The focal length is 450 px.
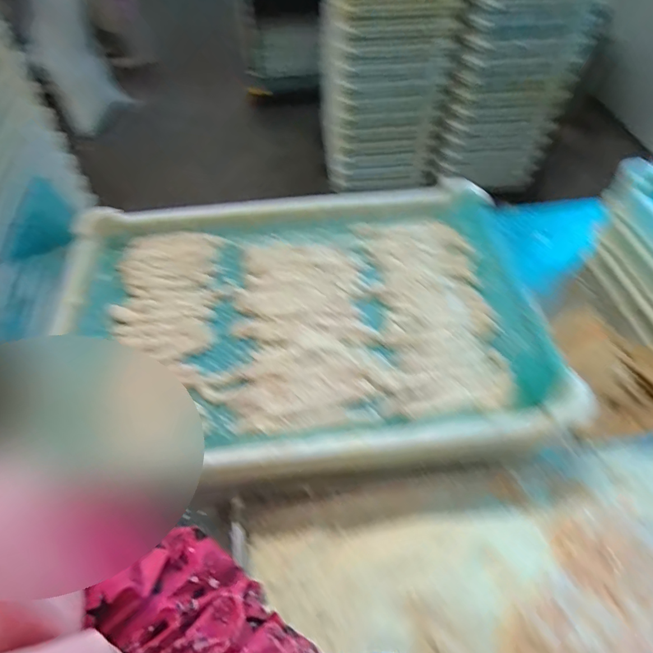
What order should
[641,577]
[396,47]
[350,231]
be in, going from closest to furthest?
[641,577] < [350,231] < [396,47]

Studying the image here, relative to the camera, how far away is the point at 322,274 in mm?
643

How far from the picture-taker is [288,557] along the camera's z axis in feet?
1.59

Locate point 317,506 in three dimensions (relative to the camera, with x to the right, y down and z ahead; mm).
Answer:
(-10, 206, 517)

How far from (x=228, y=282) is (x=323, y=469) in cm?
28.5

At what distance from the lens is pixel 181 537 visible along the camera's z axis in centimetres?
33.8

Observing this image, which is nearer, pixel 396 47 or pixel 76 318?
pixel 76 318

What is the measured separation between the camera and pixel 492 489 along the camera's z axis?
528mm

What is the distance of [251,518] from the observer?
0.50 m

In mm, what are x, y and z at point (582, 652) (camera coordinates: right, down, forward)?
(222, 283, 397)

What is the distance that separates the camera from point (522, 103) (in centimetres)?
174.2

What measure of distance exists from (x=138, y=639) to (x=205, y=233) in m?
0.52

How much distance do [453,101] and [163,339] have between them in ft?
5.37

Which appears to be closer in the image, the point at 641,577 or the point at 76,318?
the point at 641,577

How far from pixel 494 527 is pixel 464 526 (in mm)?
34

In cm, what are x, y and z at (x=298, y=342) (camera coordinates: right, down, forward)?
(-3.4, 1.9, 54.6)

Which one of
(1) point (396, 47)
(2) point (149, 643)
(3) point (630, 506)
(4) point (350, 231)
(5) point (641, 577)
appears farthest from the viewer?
(1) point (396, 47)

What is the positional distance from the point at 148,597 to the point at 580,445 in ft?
1.62

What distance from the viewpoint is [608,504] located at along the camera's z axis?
50.1 centimetres

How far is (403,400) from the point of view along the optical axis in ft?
1.65

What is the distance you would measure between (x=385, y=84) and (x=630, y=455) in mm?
1585

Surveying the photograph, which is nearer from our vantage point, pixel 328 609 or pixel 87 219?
pixel 328 609

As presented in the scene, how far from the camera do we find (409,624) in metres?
0.43
